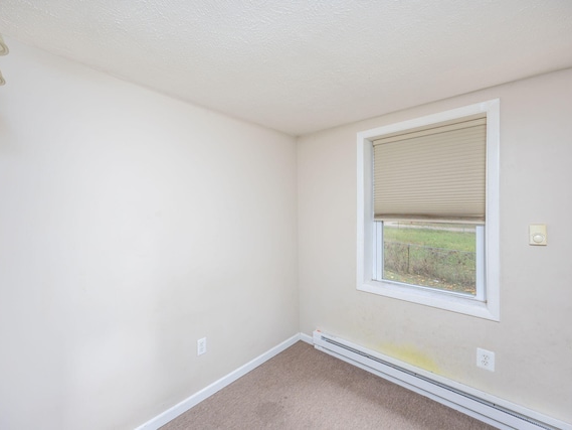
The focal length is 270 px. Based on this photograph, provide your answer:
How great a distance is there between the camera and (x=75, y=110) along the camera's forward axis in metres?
1.38

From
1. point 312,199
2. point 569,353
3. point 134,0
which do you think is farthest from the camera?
point 312,199

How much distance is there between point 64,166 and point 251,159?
1.34 metres

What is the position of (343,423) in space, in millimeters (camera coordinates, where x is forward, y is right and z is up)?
(1761, 371, -1366)

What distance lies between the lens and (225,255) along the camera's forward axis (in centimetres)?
215

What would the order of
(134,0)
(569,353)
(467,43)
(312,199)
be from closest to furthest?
(134,0) → (467,43) → (569,353) → (312,199)

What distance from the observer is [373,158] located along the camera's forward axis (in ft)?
7.99

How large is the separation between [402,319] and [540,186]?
4.18 ft

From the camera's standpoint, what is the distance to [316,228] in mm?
2707

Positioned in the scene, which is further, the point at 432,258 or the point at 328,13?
the point at 432,258

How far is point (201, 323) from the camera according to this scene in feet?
6.45

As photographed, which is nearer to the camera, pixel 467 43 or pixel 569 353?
pixel 467 43

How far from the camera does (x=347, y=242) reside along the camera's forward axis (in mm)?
2474

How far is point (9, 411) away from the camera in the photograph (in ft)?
3.90

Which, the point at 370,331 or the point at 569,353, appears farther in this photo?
the point at 370,331

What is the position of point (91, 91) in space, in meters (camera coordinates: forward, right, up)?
(1.43, -1.09, 0.69)

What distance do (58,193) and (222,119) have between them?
1222mm

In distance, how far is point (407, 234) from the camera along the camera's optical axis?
91.5 inches

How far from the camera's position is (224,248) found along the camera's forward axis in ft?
7.02

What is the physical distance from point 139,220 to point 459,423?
2.43 metres

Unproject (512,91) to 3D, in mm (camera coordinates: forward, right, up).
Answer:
(1723, 1410, 775)

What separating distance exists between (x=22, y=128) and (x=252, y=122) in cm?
153

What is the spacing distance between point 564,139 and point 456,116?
0.57 metres
